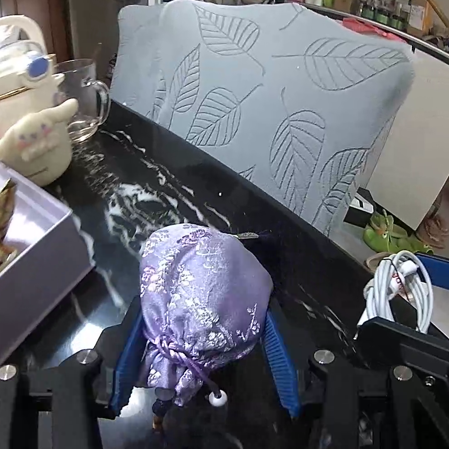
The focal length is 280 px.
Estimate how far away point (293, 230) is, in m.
0.252
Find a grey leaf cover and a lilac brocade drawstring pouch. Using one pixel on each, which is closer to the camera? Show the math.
Grey leaf cover: at (288, 96), depth ≈ 35.3 cm
Lilac brocade drawstring pouch: at (204, 288), depth ≈ 10.1 cm
Depths: 10.1 < 35.3
Closer: lilac brocade drawstring pouch
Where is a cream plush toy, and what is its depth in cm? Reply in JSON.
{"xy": [35, 145], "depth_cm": 22.2}
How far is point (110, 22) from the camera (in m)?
2.098
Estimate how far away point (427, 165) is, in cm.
102.7
